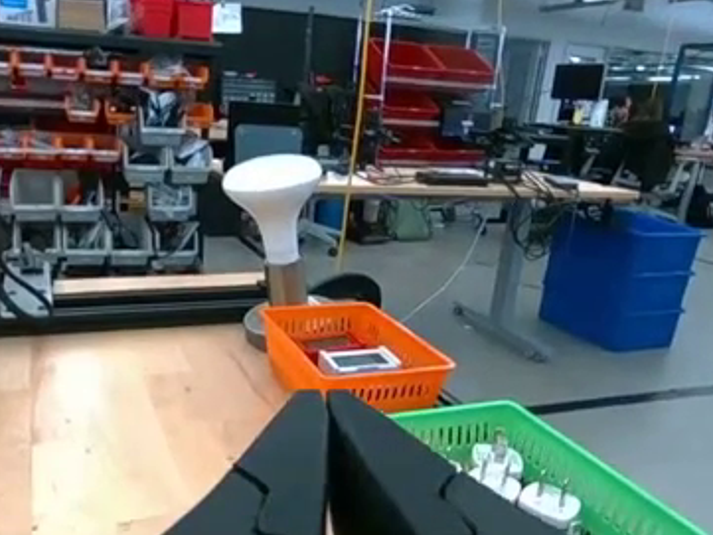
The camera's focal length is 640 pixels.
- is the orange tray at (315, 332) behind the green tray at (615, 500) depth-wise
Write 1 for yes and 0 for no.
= 1
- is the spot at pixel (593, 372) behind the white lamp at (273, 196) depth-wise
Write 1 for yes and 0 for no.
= 1
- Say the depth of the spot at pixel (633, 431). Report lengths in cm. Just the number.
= 245.8
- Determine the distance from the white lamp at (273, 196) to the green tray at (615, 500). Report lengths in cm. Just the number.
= 36.5
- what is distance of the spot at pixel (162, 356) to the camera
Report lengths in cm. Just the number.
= 58.9
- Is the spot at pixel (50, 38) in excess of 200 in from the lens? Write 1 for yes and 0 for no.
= 0
